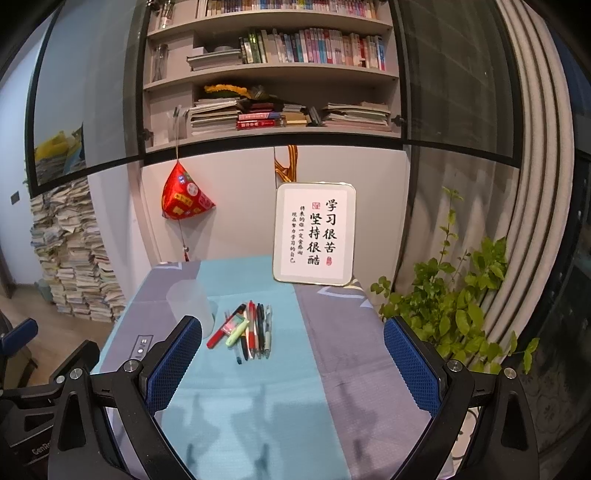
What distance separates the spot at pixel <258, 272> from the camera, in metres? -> 0.598 m
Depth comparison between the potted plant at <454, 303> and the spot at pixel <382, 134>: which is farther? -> the spot at pixel <382, 134>
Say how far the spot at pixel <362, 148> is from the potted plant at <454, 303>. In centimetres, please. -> 62.6 cm
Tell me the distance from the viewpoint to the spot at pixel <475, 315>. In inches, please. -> 18.3 in
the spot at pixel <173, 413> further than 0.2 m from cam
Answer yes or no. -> yes
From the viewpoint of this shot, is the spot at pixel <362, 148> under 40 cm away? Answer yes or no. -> no
